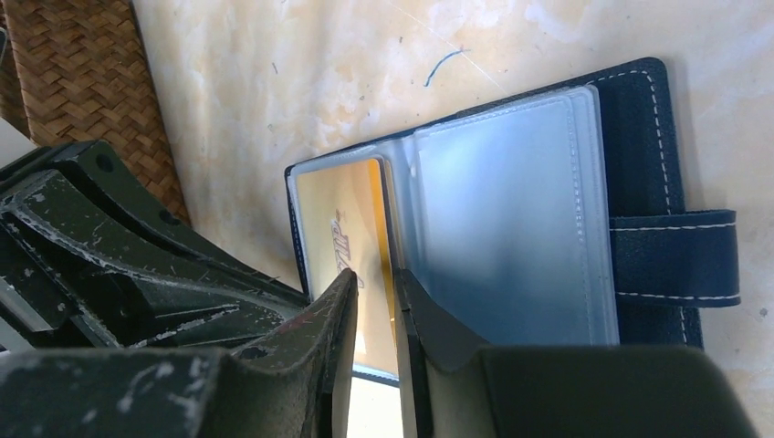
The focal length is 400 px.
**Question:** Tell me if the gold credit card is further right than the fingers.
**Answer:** No.

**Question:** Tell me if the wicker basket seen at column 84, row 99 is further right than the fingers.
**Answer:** No.

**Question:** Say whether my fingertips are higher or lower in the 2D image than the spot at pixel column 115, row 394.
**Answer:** The fingertips are higher in the 2D image.

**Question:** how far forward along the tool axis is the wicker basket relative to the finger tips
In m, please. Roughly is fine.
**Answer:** Roughly 0.15 m ahead of the tips.

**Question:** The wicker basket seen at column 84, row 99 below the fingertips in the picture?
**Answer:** No.

